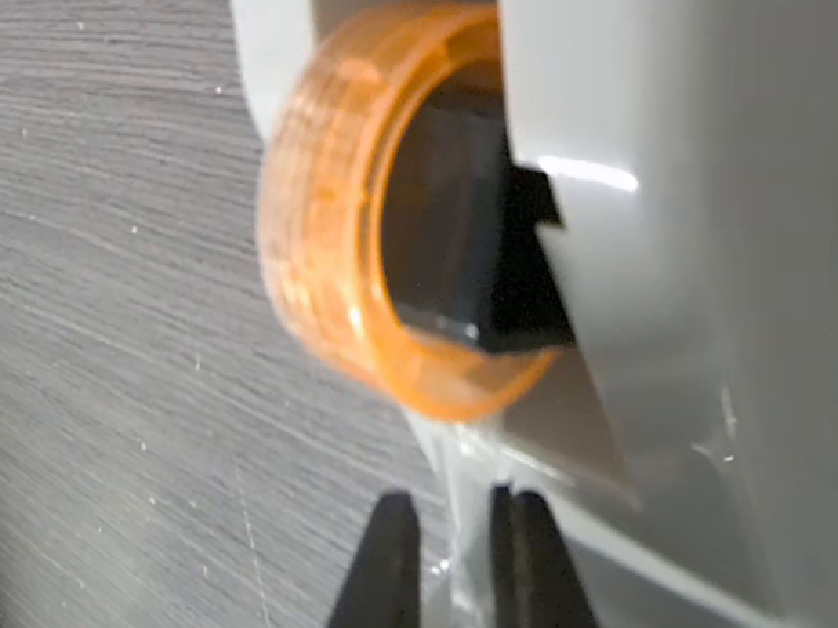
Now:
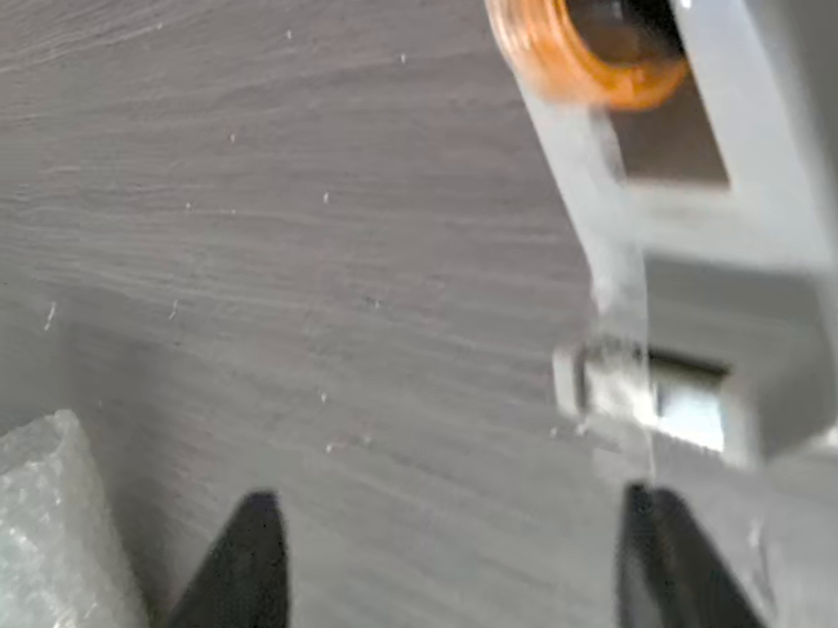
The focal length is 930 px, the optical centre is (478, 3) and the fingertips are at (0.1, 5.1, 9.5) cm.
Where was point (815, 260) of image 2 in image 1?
[750, 612]
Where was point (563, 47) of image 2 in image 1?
[373, 332]
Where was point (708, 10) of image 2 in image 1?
[615, 297]
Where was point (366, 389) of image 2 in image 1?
[190, 454]
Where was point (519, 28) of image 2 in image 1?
[312, 276]
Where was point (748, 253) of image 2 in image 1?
[657, 567]
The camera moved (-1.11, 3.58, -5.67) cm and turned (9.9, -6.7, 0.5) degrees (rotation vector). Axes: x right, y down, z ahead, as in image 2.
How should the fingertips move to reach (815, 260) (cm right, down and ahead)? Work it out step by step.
Match in image 1: (750, 612)
Lens distortion: small
With the camera's turn undone = (750, 612) rotated by (-9.9, 6.7, -0.5) degrees = (932, 909)
Disparity in y = 909 − 260 = 649 px
Pixels from centre = 909 − 3 = 906 px
Depth = (focal length × move down − pixels from centre × move ahead) ÷ disparity = (930 × 3.58 − 906 × (-5.67)) ÷ 649 = (3329.4 − (-5137.02)) ÷ 649 = 8466.42 ÷ 649 = 13.0 cm
Right of the camera ≈ 4.8 cm
Down from the camera ≈ 3.4 cm
Offset = (right, down, depth) − fingertips = (4.8, 3.4, 13.0) − (0.1, 5.1, 9.5) = (4.7, -1.7, 3.5) cm
Would the fingertips close on that exact spot? no
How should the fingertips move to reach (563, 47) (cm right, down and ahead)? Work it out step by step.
Match in image 1: (373, 332)
Lens distortion: small
With the camera's turn undone = (373, 332) rotated by (-9.9, 6.7, -0.5) degrees = (482, 524)
Disparity in y = 524 − 47 = 477 px
Pixels from centre = 524 − 3 = 521 px
Depth = (focal length × move down − pixels from centre × move ahead) ÷ disparity = (930 × 3.58 − 521 × (-5.67)) ÷ 477 = (3329.4 − (-2954.07)) ÷ 477 = 6283.47 ÷ 477 = 13.2 cm
Right of the camera = (x − centre x) × depth ÷ focal length = (563 − 478) × 13.2 ÷ 930 = 1.2 cm
Down from the camera = (y − centre y) × depth ÷ focal length = (47 − 3) × 13.2 ÷ 930 = 0.6 cm
Offset = (right, down, depth) − fingertips = (1.2, 0.6, 13.2) − (0.1, 5.1, 9.5) = (1.1, -4.5, 3.7) cm
Would the fingertips close on that exact spot? no
